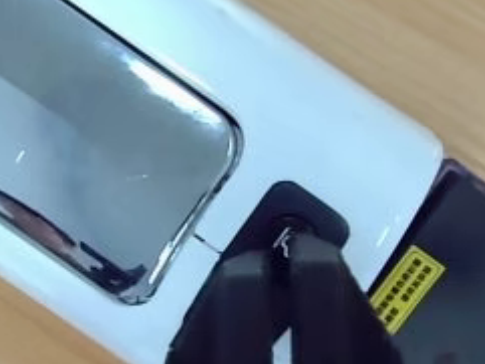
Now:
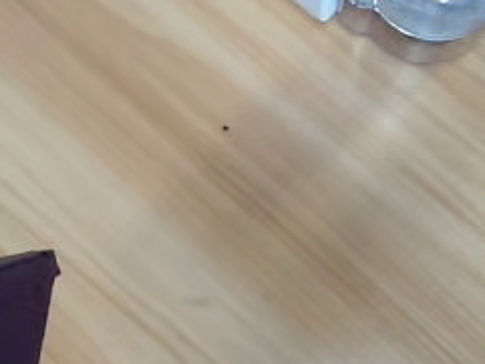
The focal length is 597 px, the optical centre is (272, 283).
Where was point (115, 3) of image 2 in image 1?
hidden
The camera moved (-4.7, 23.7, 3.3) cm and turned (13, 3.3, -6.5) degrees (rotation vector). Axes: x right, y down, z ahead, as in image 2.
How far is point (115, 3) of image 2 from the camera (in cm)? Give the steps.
Same point in image 1: hidden, so can't triangulate
Depth ≈ 32.0 cm
